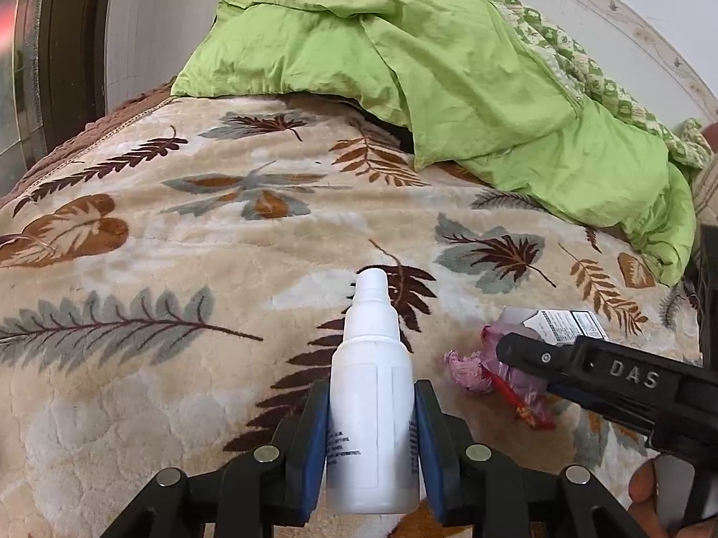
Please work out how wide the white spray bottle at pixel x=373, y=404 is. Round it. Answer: 3 centimetres.
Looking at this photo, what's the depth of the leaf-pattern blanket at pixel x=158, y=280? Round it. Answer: 19 centimetres.
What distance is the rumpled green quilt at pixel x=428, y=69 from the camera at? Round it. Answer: 36 centimetres.
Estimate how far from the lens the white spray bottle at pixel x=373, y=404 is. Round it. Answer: 10 centimetres.
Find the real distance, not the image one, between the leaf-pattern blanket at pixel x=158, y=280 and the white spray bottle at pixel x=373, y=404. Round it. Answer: 18 centimetres.
